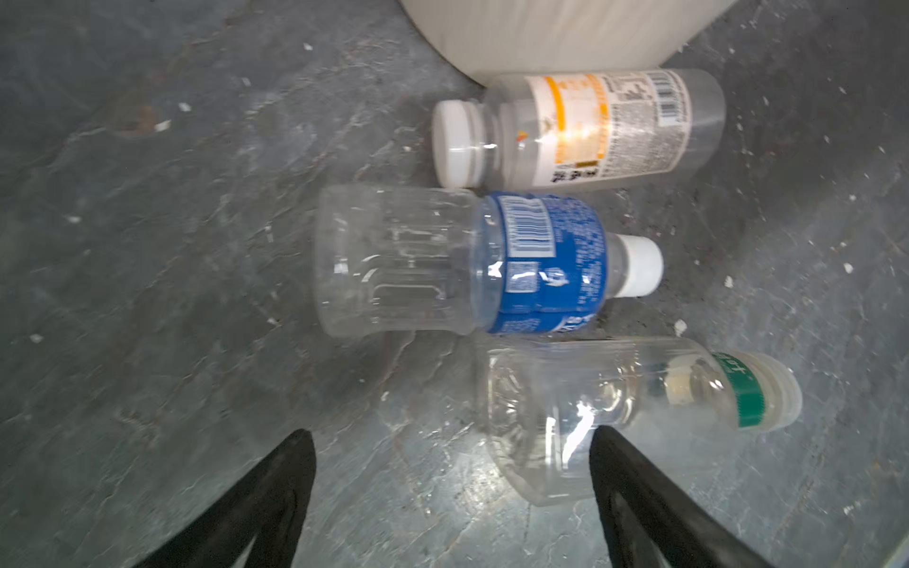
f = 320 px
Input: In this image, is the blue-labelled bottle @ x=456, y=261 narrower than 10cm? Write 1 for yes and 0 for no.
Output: 1
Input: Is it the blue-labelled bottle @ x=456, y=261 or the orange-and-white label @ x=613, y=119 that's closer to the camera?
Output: the blue-labelled bottle
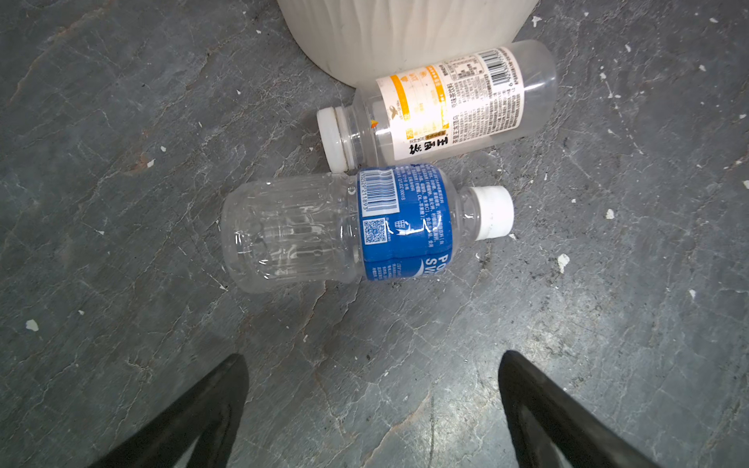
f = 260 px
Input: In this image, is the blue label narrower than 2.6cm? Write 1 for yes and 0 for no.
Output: 0
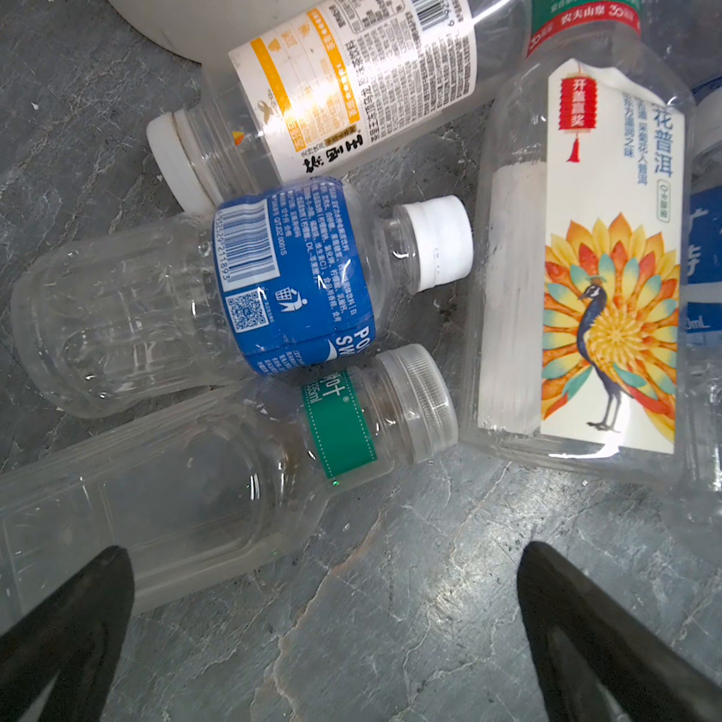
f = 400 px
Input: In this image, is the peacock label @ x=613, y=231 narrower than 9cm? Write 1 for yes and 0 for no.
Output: 1
